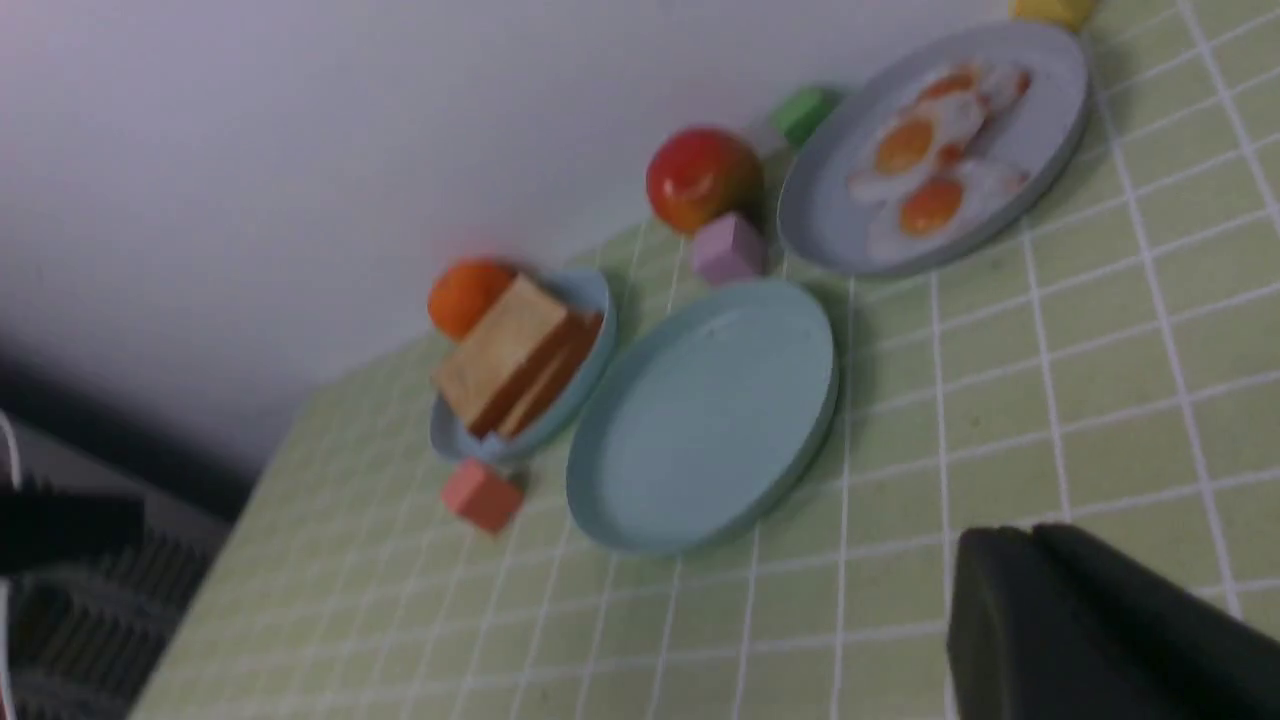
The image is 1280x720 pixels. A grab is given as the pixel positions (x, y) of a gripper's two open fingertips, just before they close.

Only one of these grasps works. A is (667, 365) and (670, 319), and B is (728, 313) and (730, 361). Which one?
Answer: A

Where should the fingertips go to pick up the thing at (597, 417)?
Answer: [[779, 330], [818, 284]]

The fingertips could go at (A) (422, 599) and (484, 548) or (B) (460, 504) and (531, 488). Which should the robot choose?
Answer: B

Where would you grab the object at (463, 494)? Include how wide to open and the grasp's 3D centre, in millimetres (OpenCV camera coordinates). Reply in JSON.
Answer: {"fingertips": [[466, 536], [516, 467]], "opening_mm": 56, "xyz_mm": [-112, 83, 605]}

